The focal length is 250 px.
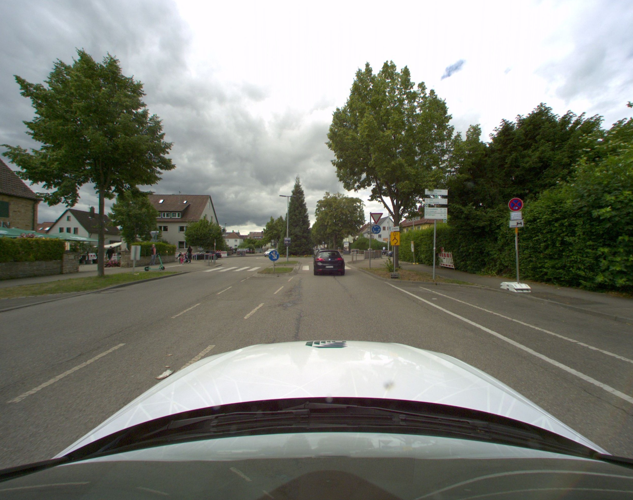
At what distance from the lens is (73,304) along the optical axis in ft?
23.8

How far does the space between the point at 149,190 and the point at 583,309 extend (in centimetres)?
1825

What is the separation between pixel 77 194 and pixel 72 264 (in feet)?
22.2

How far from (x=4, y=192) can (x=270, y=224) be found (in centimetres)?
4439

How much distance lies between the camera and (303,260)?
28.9m

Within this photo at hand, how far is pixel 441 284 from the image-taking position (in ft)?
31.7

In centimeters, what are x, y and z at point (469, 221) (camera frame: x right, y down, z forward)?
(694, -130, 1106)

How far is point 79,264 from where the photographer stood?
1615 centimetres

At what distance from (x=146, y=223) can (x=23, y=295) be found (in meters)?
38.4

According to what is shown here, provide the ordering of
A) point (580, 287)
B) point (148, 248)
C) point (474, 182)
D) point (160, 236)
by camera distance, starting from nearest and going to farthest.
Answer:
point (580, 287)
point (474, 182)
point (148, 248)
point (160, 236)

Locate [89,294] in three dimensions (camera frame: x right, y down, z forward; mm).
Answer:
(-8021, 1553, 9004)

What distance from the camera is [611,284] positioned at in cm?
683

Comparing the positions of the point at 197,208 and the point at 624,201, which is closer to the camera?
the point at 624,201

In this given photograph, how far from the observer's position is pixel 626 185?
5.98 meters

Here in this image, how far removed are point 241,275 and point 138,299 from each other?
20.7 feet

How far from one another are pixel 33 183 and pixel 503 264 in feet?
69.8

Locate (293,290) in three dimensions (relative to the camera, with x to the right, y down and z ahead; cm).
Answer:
(-82, 144, 897)

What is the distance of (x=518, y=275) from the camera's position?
402 inches

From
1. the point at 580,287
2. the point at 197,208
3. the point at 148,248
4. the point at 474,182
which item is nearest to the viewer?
the point at 580,287

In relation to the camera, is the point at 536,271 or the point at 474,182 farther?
the point at 474,182

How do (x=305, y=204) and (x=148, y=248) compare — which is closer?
(x=148, y=248)

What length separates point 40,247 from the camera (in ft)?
44.4

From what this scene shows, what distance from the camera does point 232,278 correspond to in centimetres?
1266
